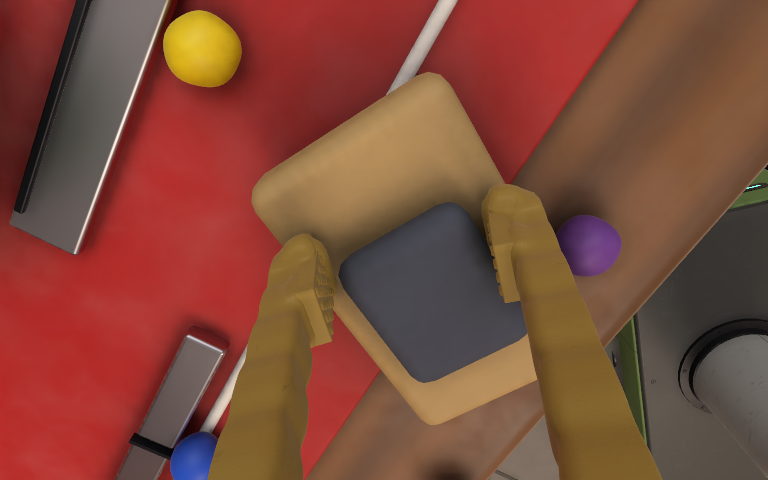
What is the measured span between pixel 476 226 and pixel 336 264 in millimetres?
52

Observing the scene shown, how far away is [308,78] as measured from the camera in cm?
19.4

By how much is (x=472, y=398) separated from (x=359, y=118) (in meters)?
0.122

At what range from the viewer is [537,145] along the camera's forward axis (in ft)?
0.667

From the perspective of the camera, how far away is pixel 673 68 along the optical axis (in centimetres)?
19.5

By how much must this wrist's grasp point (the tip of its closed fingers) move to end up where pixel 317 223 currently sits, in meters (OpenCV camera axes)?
(-0.031, -0.008, 0.001)

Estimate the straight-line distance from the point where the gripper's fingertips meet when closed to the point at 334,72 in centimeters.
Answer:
7.4

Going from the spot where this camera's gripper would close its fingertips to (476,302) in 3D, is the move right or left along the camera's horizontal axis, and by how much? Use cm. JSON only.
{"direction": "right", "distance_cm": 2.3}

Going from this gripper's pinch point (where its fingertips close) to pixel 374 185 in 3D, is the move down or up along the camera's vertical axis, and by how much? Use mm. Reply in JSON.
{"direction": "up", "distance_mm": 20}

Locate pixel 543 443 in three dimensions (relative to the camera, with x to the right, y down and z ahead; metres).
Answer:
(0.399, 0.510, 1.266)

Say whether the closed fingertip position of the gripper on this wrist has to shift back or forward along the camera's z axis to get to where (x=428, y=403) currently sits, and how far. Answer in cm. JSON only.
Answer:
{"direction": "forward", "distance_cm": 3.6}

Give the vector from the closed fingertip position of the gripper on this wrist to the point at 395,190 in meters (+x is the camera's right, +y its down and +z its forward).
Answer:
(-0.004, -0.019, -0.004)

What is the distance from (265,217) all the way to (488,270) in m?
0.078

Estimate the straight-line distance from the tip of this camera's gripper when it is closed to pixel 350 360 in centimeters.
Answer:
9.2

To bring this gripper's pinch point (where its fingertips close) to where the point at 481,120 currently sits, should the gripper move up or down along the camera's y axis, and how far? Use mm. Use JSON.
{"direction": "up", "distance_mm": 49}

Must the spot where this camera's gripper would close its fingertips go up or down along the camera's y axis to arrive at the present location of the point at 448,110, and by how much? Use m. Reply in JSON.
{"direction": "up", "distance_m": 0.043}

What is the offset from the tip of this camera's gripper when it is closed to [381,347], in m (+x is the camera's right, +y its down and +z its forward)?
(-0.009, 0.040, 0.024)

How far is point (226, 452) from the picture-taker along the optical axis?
8.9 cm

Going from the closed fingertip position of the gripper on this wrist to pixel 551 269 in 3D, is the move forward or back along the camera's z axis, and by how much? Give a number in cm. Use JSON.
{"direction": "back", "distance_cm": 5.7}

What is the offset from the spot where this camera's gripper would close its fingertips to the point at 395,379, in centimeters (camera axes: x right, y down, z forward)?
(-0.3, 5.4, 3.2)
